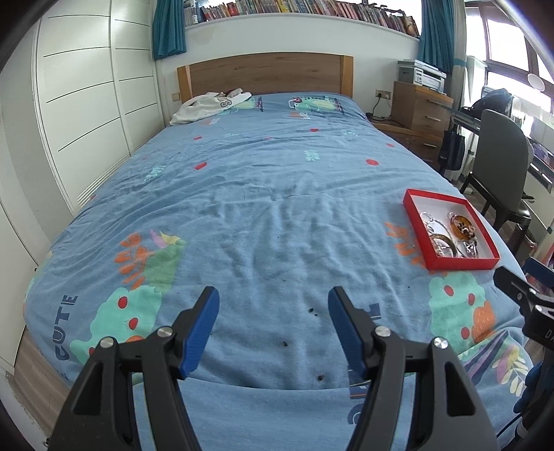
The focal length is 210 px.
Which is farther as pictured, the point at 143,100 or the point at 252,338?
the point at 143,100

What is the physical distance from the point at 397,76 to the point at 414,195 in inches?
75.12

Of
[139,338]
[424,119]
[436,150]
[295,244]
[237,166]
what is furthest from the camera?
[436,150]

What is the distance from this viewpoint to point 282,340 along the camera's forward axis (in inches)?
9.47

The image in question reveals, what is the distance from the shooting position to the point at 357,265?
0.315 m

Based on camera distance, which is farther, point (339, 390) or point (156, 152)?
point (156, 152)

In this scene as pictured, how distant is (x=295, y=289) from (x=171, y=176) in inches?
20.14

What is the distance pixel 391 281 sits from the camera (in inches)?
11.52

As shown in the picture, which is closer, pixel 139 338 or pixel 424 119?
pixel 139 338

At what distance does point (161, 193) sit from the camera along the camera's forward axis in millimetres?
501

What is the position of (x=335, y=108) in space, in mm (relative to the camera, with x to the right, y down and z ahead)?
(419, -859, 1239)

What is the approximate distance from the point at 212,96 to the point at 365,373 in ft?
5.594

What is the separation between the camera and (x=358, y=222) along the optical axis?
38.8cm

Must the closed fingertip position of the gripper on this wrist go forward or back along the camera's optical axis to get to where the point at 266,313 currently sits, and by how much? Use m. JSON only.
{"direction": "forward", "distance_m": 0.140}

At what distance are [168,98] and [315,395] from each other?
232.5 cm

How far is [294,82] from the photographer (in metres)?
1.486

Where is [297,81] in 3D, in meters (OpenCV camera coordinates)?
(0.199, -1.302, 1.477)

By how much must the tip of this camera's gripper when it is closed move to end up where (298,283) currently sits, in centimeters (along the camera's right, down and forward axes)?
(3.5, 3.8, 17.5)

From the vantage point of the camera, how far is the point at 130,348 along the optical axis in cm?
6.3

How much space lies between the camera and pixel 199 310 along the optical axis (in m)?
0.090

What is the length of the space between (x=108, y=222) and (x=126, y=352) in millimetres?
554

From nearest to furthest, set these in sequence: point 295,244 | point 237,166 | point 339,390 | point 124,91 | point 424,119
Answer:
1. point 339,390
2. point 295,244
3. point 237,166
4. point 124,91
5. point 424,119

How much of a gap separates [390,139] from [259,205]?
2.819 ft

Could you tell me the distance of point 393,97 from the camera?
1.524m

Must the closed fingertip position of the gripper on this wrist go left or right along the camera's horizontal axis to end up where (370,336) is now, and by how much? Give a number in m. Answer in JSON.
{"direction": "right", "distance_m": 0.038}

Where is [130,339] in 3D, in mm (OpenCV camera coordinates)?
(-215, 157, 235)

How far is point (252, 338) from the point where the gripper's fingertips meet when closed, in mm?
151
